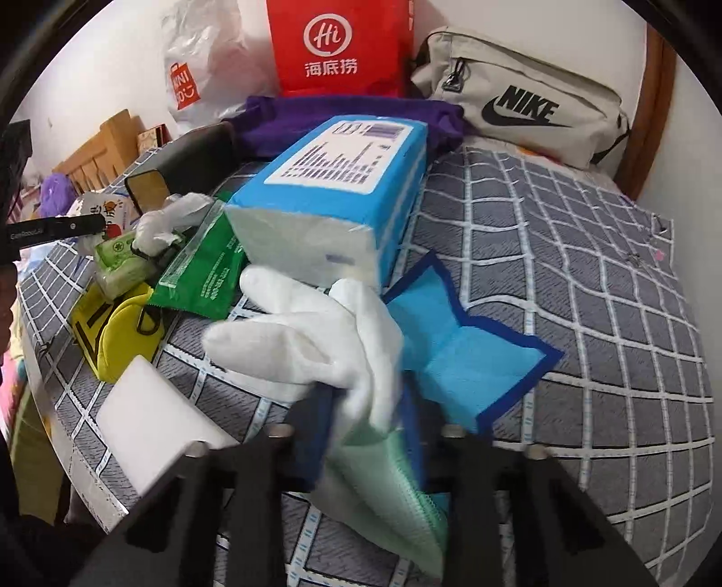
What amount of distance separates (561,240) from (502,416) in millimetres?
161

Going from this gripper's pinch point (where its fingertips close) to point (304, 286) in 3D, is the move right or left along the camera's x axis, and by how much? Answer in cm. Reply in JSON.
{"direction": "left", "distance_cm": 3.2}

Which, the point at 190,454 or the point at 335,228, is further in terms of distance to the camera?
the point at 335,228

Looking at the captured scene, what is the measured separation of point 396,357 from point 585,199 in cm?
32.0

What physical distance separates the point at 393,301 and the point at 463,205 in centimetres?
12.1

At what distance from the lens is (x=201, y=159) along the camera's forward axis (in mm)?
221

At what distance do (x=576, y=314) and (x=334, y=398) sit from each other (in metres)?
0.156

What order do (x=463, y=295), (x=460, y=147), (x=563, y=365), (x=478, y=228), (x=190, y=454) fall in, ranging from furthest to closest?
(x=460, y=147) → (x=478, y=228) → (x=463, y=295) → (x=563, y=365) → (x=190, y=454)

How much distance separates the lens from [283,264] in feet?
0.523

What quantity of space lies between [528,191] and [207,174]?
33.9 centimetres

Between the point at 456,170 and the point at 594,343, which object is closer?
the point at 594,343

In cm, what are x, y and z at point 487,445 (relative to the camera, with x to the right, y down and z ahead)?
(3.6, 4.1, 7.0)

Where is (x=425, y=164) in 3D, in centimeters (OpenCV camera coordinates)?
(5.2, -12.6, 21.9)

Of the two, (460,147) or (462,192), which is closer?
(462,192)

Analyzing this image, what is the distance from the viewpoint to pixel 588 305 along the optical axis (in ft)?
0.483

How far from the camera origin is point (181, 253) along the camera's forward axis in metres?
0.159

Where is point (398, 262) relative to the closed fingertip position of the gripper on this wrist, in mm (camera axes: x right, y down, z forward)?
(19, -65, 44)

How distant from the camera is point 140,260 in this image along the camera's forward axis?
0.141 metres

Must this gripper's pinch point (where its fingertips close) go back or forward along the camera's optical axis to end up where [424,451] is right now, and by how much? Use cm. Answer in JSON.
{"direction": "back", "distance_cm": 5.8}

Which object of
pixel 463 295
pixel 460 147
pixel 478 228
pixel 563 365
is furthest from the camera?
pixel 460 147

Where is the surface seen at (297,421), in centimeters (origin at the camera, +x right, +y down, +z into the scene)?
(-2.3, 3.7, 8.3)

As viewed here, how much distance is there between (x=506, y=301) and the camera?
0.144 meters

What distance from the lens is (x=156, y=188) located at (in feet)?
0.629

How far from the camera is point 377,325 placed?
0.120m

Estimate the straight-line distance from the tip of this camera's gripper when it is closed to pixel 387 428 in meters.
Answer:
0.032

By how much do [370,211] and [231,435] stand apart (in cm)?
12.4

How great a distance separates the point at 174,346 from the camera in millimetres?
140
